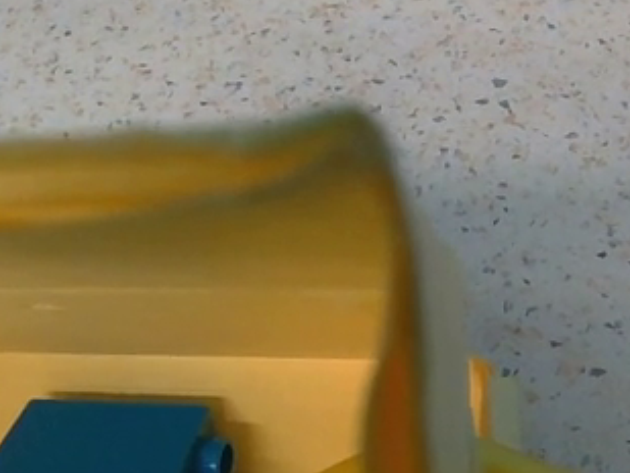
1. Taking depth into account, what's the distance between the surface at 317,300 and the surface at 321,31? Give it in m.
I'd say 0.143 metres.
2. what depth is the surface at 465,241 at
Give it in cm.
Close to 20.9 centimetres.
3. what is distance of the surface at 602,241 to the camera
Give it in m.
Its depth is about 0.200 metres.
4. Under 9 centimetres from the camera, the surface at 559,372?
No
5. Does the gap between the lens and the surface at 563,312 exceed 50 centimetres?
No
